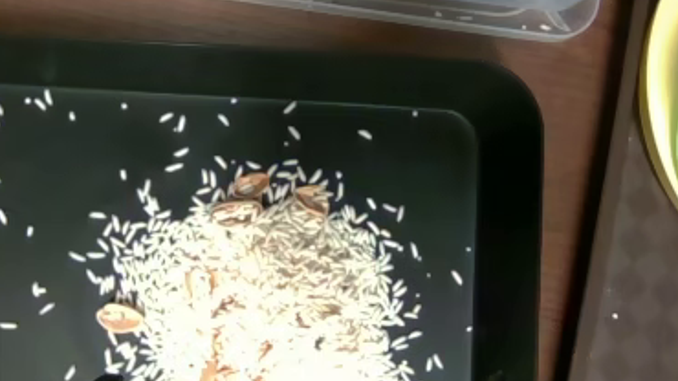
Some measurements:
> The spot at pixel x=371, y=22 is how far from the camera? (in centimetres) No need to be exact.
25 cm, roughly.
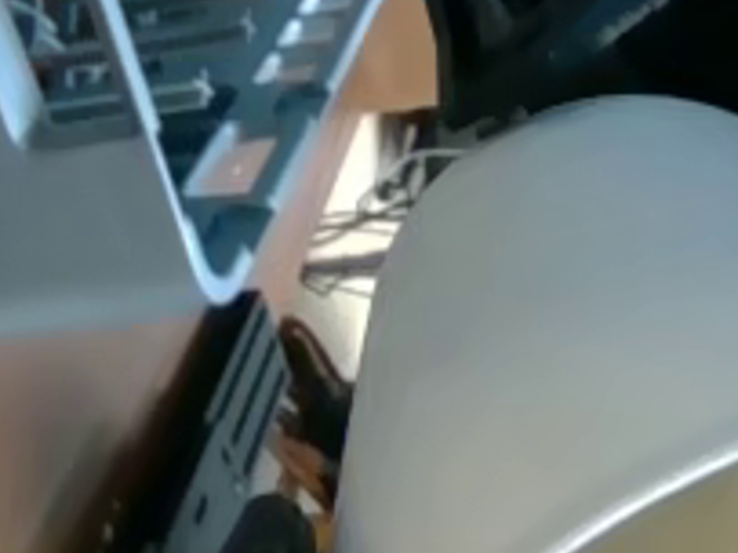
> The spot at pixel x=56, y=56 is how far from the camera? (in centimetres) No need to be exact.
34 cm, roughly.
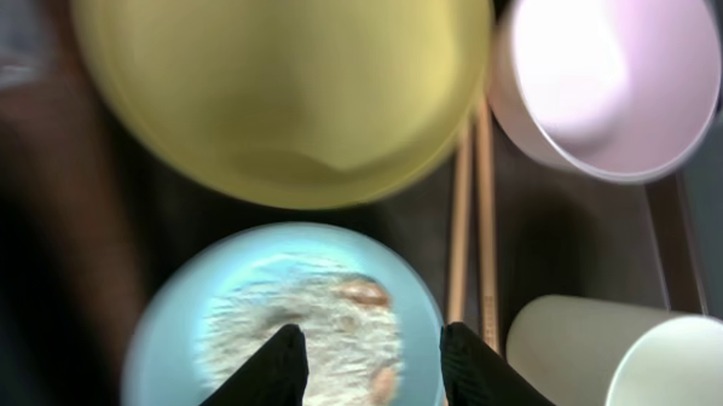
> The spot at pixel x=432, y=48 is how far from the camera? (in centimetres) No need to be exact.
20 cm, roughly.
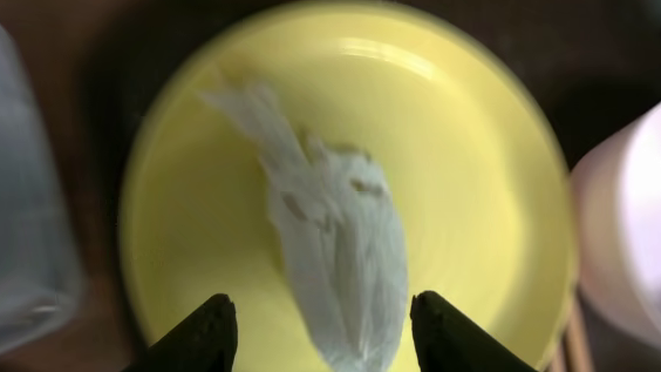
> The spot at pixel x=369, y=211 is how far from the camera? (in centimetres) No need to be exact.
15 cm, roughly.
